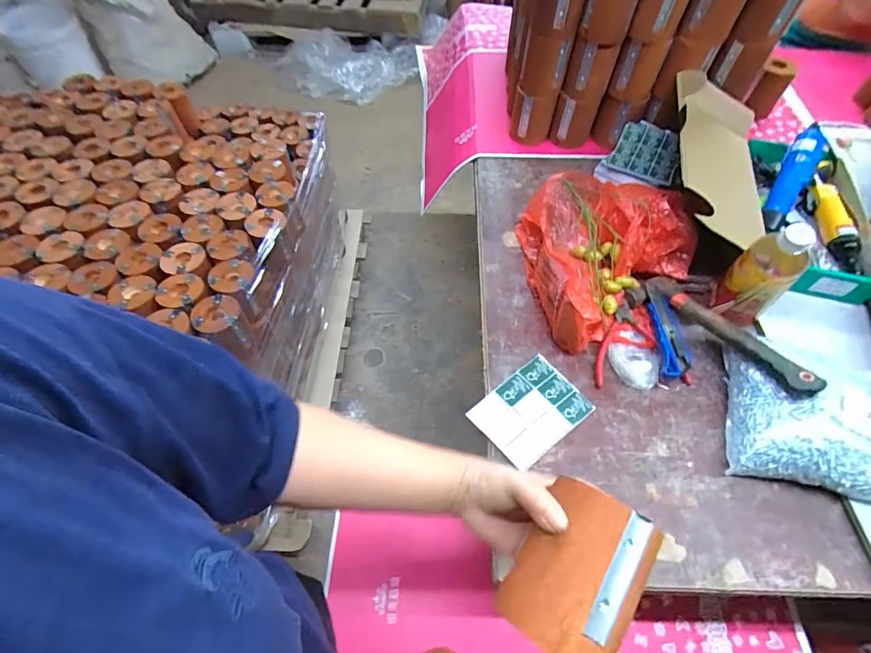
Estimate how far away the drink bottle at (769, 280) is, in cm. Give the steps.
Opposite edges: (720, 314), (812, 228)
True size parallel to the image plane ≈ 16.7 cm
Size in the image = √((812 − 720)² + (314 − 228)²) = 126 px
Focal length ≈ 440 px
Distance from the camera = focal length × true size / size in the image = 440 × 16.7 / 126 = 58.3 cm
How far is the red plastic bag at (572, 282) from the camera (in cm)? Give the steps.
Opposite edges: (574, 171), (574, 355)
True size parallel to the image plane ≈ 27.9 cm
Size in the image = 355 − 171 = 184 px
Distance from the camera = focal length × true size / size in the image = 440 × 27.9 / 184 = 66.7 cm
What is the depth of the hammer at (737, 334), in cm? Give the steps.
Opposite edges: (634, 287), (826, 387)
True size parallel to the image plane ≈ 29.2 cm
Size in the image = √((826 − 634)² + (387 − 287)²) = 216 px
Distance from the camera = focal length × true size / size in the image = 440 × 29.2 / 216 = 59.5 cm
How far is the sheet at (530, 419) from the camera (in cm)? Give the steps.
Opposite edges: (493, 444), (567, 378)
True size parallel to the image plane ≈ 12.8 cm
Size in the image = √((567 − 493)² + (444 − 378)²) = 99 px
Distance from the camera = focal length × true size / size in the image = 440 × 12.8 / 99 = 56.9 cm
